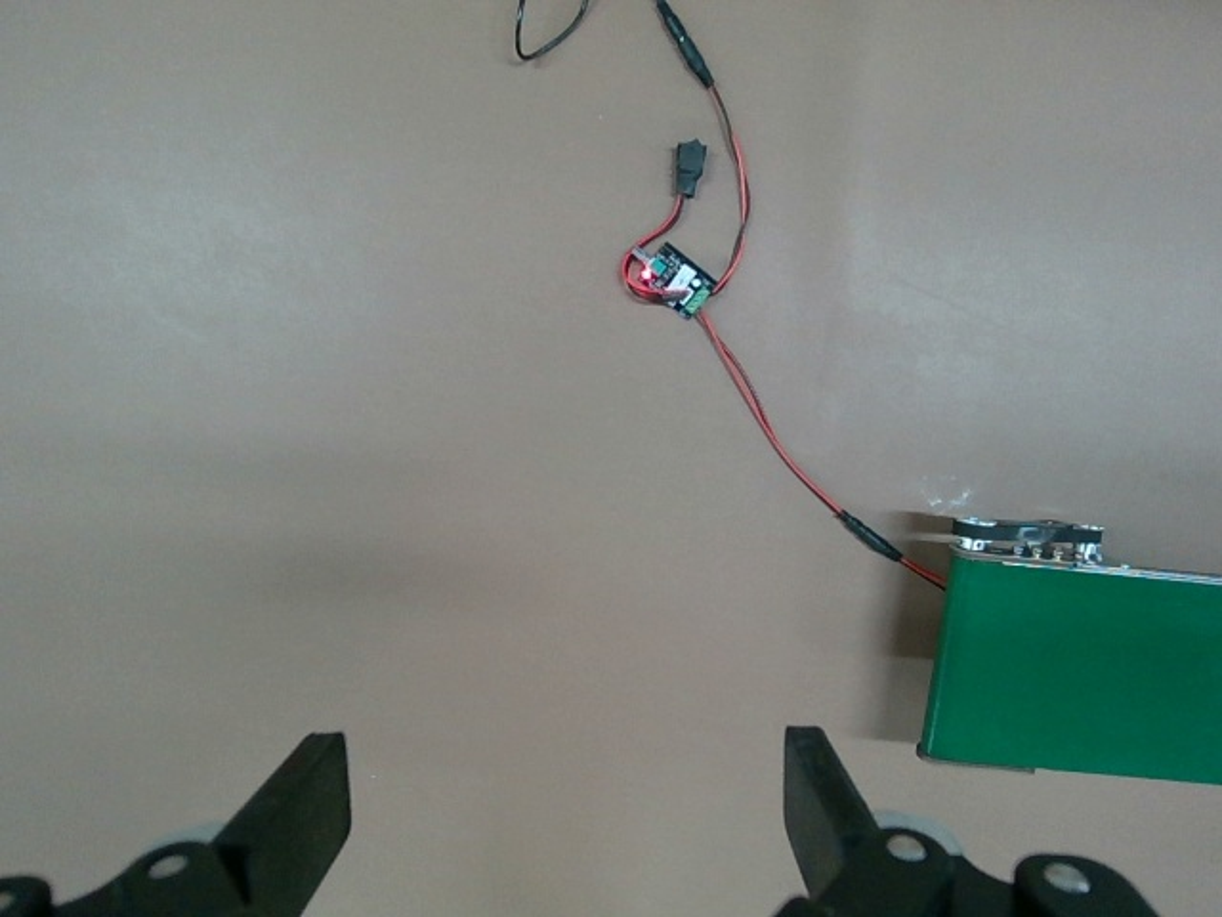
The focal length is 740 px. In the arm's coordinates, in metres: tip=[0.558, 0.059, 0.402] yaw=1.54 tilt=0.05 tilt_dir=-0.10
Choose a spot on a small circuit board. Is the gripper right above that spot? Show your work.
Small circuit board: at (673, 272)
Spot straight below the gripper: (606, 472)
Offset right in the picture ≈ 0.051 m
Offset up in the picture ≈ 0.149 m
Picture right, in the arm's axes = (cos(yaw), sin(yaw)) = (cos(1.54), sin(1.54)) = (0.031, 1.000)
Picture up, in the arm's axes = (-sin(yaw), cos(yaw)) = (-1.000, 0.031)
Move = offset right · picture right + offset up · picture up = 0.051 · (0.031, 1.000) + 0.149 · (-1.000, 0.031) = (-0.147, 0.056) m
Target = tip + move = (0.558, 0.059) + (-0.147, 0.056) = (0.411, 0.115) m
Length of the move = √((-0.147)² + 0.056²) = 0.157 m
Lined up (within 0.02 m)? 0.157 ≥ 0.02, so no
